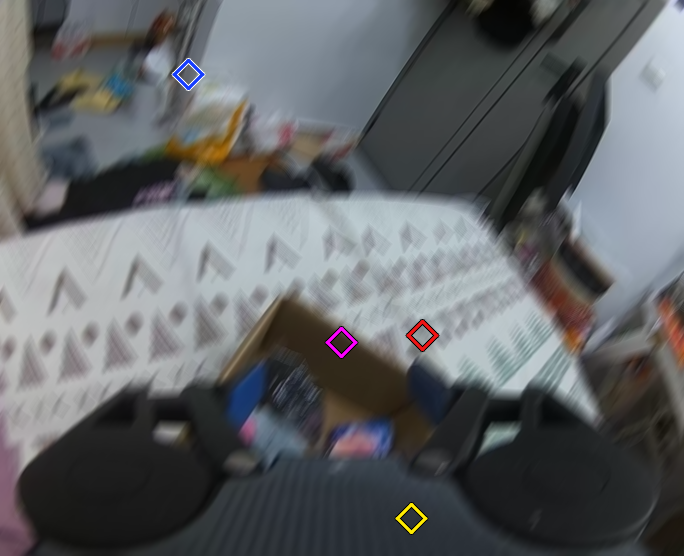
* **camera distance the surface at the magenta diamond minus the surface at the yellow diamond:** 205 millimeters.
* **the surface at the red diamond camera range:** 406 millimeters.
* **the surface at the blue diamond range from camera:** 965 millimeters.
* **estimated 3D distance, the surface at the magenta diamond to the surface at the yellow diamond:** 205 millimeters.
